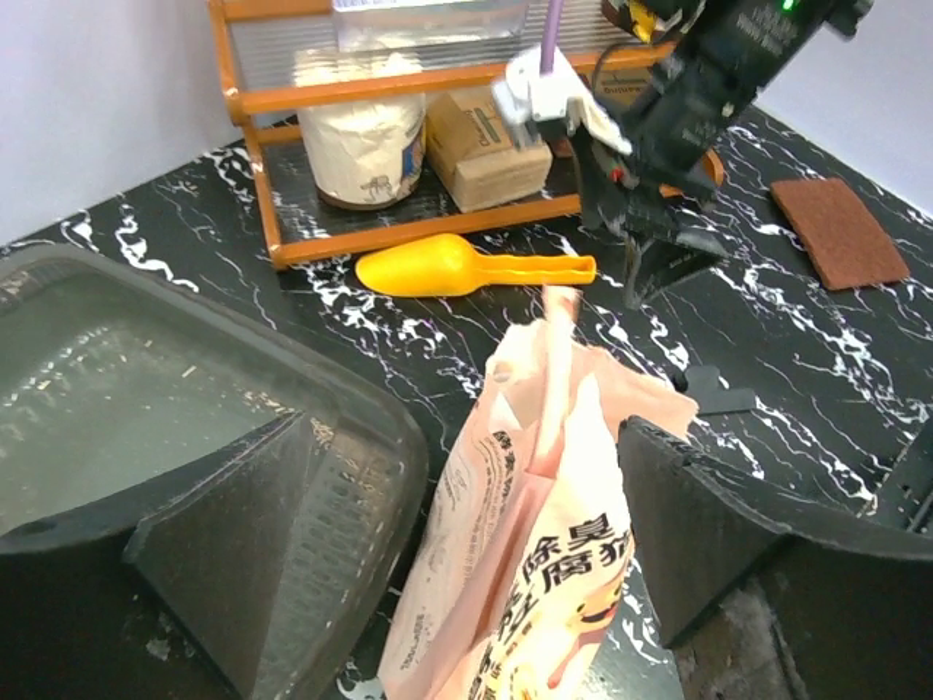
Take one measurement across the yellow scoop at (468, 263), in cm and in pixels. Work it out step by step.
Real size ≈ 22.7 cm
Edges: (356, 270), (589, 256)
Size in the image = √((589 - 356)² + (270 - 256)²) = 233 px
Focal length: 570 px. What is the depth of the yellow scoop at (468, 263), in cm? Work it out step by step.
Depth = focal length × real size / size in the image = 570 × 22.7 / 233 = 55.5 cm
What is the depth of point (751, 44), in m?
0.293
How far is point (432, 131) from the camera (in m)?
0.571
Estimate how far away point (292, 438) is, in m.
0.134
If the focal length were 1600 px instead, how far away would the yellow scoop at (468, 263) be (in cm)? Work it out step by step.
Depth = focal length × real size / size in the image = 1600 × 22.7 / 233 = 155.9 cm
